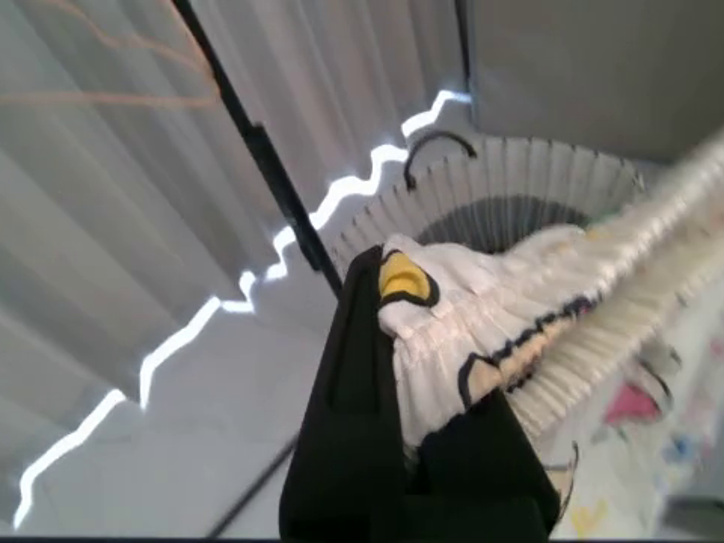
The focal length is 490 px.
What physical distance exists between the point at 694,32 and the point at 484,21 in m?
0.569

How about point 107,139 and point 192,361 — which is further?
point 192,361

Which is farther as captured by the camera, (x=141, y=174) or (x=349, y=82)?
(x=349, y=82)

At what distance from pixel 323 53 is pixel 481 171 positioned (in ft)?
2.219

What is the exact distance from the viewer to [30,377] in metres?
1.176

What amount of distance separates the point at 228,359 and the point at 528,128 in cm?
120.3

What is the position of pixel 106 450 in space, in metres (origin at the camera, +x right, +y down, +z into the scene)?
(-0.685, 0.480, 1.287)

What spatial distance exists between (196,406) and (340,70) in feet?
3.435

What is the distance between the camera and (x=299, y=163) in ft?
4.960

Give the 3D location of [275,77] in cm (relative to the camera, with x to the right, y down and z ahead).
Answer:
(-23.7, -53.2, 134.1)

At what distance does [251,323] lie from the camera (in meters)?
1.443

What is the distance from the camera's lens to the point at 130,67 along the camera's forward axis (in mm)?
1064

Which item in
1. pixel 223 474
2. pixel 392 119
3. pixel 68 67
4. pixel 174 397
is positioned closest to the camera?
pixel 68 67

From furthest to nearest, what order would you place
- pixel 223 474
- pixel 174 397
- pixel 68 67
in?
pixel 174 397
pixel 223 474
pixel 68 67

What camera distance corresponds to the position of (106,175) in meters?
1.122

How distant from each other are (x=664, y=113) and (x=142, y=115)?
1349 millimetres

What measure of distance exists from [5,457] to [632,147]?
191.3 centimetres

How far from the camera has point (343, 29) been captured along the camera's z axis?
140.7cm

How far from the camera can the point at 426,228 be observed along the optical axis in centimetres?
105.0

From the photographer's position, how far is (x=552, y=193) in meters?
0.986

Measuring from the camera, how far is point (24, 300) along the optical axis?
1.092 metres

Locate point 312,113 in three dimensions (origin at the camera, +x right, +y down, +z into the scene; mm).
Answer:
(-146, -472, 1468)

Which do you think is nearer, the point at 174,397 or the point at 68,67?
the point at 68,67
